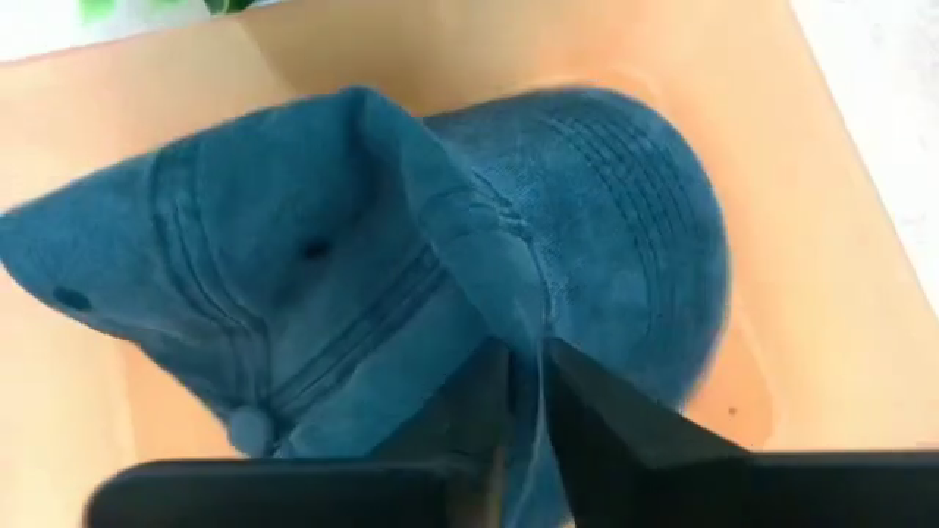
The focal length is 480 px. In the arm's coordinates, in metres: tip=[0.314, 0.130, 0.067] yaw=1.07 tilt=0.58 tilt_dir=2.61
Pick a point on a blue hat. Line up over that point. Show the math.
Blue hat: at (294, 251)
Going straight down, the gripper lands at: (517, 352)
Offset right in the picture ≈ -0.056 m
Offset up in the picture ≈ 0.025 m
Picture right, in the arm's axes = (cos(yaw), sin(yaw)) = (cos(1.07), sin(1.07)) = (0.480, 0.877)
Picture up, in the arm's axes = (-sin(yaw), cos(yaw)) = (-0.877, 0.480)
Move = offset right × picture right + offset up × picture up = -0.056 × (0.480, 0.877) + 0.025 × (-0.877, 0.480) = (-0.049, -0.037) m
Goal = tip + move = (0.314, 0.130) + (-0.049, -0.037) = (0.265, 0.093) m
Length of the move = √((-0.049)² + (-0.037)²) = 0.061 m
Already lined up (within 0.02 m)? 0.061 ≥ 0.02, so no
